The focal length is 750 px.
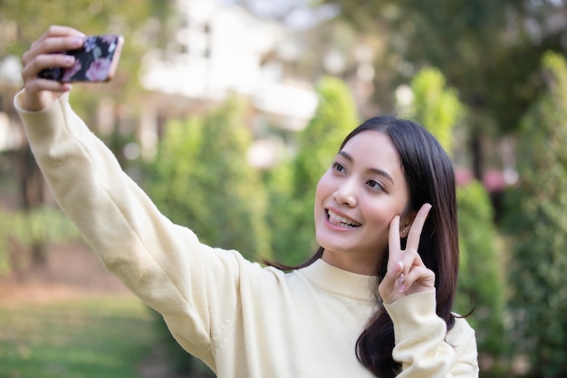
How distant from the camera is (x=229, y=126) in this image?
7367mm

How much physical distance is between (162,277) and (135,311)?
9.35 m

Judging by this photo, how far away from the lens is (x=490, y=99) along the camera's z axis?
813 inches

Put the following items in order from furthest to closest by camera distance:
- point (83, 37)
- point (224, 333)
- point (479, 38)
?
1. point (479, 38)
2. point (224, 333)
3. point (83, 37)

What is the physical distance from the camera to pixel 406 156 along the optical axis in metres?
2.04

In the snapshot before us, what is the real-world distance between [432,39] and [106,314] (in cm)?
1168

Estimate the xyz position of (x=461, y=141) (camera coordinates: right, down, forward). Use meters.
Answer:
(5.52, -1.46, 23.22)

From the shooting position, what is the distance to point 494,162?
2527 centimetres

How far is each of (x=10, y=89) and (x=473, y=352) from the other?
1045 cm

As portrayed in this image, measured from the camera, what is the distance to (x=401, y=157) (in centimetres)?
204

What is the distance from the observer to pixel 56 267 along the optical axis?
43.4 ft

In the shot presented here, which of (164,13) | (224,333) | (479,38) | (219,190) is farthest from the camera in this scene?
(479,38)

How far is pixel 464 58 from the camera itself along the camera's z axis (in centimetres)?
1870

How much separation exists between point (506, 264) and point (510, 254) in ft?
0.35

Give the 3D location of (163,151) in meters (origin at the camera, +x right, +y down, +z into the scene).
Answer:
(-1.29, -0.40, 8.05)

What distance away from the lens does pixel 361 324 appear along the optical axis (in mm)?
2010

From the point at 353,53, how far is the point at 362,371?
25955 millimetres

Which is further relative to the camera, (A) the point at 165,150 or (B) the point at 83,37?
(A) the point at 165,150

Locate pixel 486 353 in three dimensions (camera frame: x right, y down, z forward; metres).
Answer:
(1.89, 1.53, 6.96)

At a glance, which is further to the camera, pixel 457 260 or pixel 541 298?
pixel 541 298

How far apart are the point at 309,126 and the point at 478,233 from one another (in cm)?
207

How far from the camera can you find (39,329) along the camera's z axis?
859 centimetres

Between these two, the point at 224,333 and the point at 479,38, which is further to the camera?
the point at 479,38
